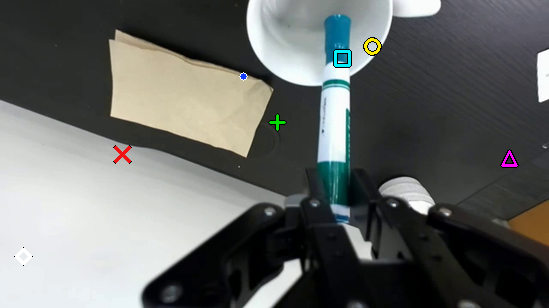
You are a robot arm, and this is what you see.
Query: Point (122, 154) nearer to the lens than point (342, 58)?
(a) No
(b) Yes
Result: (a) No
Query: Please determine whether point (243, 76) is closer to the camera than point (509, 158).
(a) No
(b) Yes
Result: (b) Yes
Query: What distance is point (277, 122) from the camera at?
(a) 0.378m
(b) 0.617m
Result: (a) 0.378m
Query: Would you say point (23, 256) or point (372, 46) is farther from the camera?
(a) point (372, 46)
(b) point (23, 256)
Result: (b) point (23, 256)
